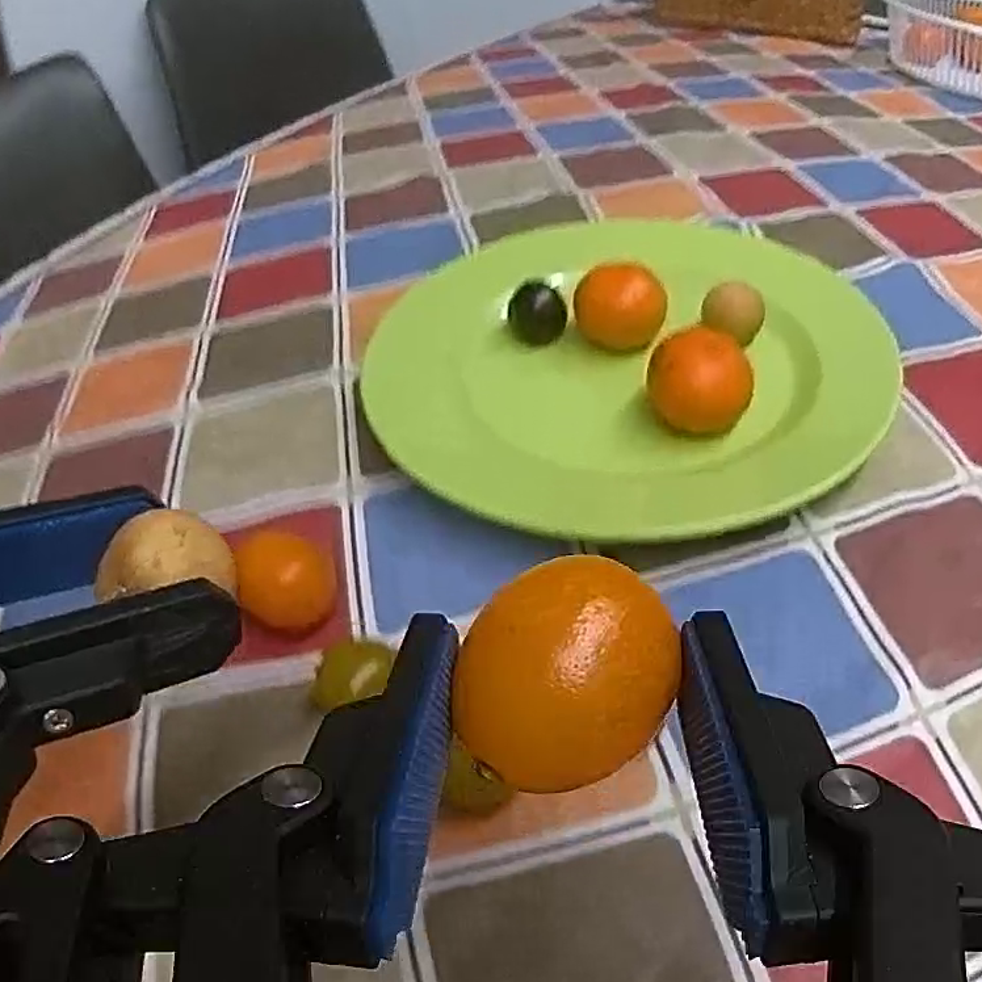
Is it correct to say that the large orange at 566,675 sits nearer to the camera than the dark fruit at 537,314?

yes

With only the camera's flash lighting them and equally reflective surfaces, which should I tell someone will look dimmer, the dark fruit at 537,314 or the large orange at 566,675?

the dark fruit

